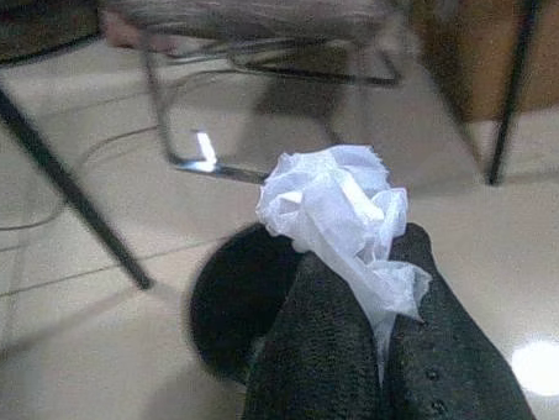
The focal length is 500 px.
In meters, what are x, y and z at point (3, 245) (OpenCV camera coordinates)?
(-0.565, 0.072, 1.061)

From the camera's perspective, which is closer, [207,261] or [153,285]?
[207,261]

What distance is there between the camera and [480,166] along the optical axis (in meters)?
0.970

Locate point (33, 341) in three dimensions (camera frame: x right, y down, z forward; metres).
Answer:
(-0.436, 0.235, 0.917)

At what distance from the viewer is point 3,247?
105.6 cm

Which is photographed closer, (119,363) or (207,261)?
(207,261)

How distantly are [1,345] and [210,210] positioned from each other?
0.441 m

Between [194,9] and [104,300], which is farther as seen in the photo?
[104,300]

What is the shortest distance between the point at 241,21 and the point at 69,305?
0.596m

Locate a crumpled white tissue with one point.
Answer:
(337, 210)

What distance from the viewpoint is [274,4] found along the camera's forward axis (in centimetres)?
71.2

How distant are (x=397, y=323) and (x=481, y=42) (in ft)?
3.121

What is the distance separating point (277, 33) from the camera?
2.419 feet

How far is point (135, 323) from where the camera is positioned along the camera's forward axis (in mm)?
898

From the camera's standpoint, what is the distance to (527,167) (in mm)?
945

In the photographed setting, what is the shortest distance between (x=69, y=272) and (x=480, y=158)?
84.0cm

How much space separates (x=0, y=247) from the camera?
1.057 metres

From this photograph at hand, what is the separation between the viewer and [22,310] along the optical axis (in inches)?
37.70
